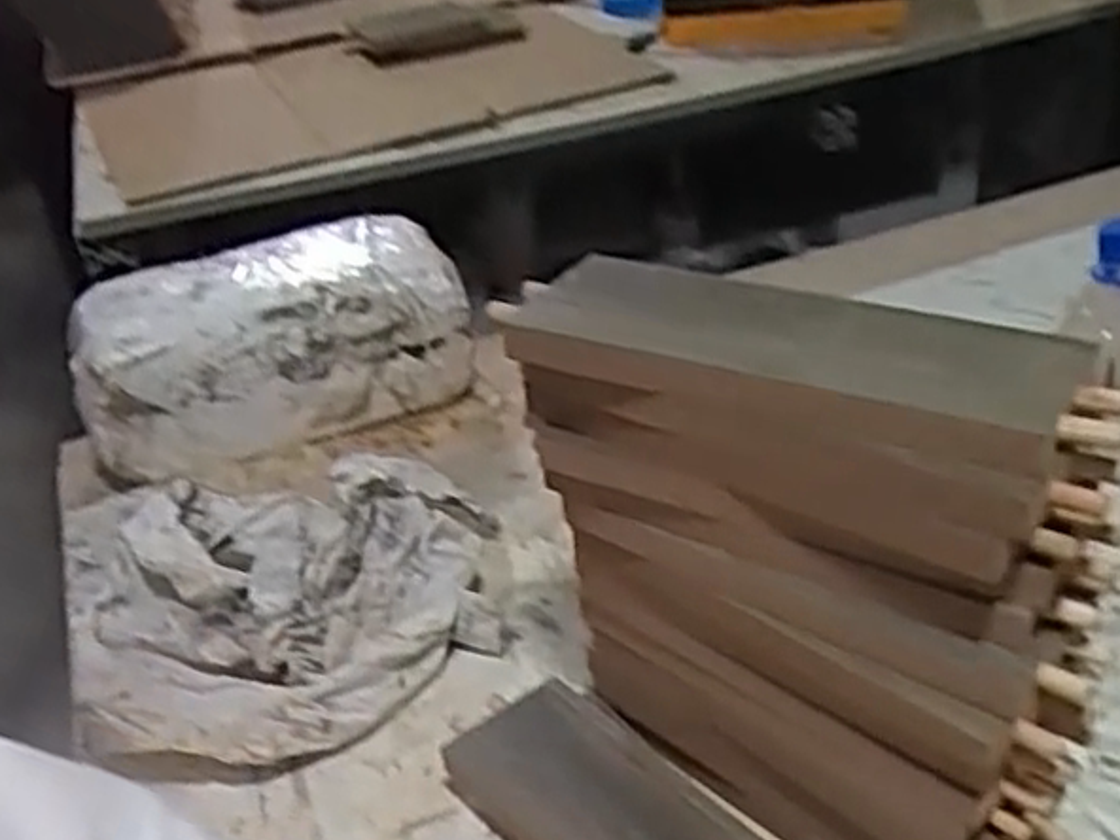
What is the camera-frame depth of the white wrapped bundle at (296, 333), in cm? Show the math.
Edges: (75, 396), (468, 297)
True size across the view ≈ 27.5 cm
Size in the image = √((468 - 75)² + (396 - 297)²) = 405 px
Focal length ≈ 1210 px
Depth = focal length × true size / size in the image = 1210 × 27.5 / 405 = 82.2 cm
